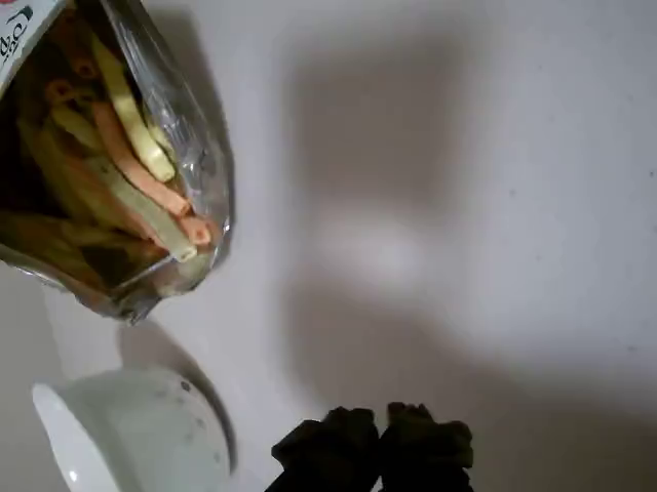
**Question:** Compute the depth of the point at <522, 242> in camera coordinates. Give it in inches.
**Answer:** About 5.0 in from the camera.

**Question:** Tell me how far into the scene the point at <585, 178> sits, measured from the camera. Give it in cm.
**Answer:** Maybe 11.2 cm.

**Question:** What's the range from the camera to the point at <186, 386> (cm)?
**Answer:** About 24.3 cm from the camera.

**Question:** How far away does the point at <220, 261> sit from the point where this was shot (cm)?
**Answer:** The point at <220, 261> sits about 20.5 cm away.

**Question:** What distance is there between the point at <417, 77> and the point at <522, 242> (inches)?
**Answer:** I get 1.8 in.

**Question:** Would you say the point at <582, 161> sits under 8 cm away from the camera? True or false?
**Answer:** False.

